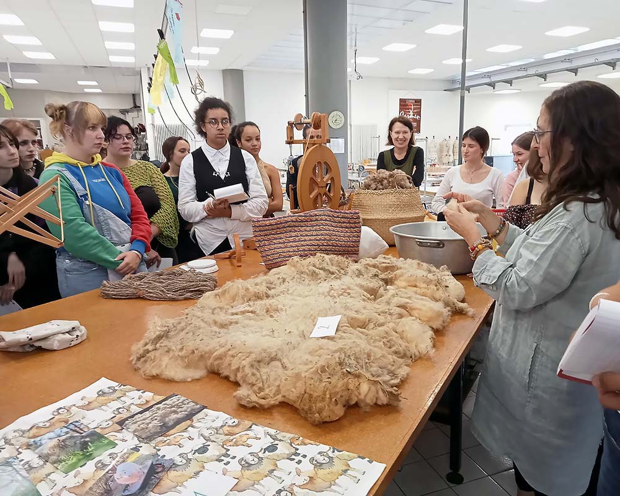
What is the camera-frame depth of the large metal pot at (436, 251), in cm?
178.1
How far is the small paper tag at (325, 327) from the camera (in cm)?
115.2
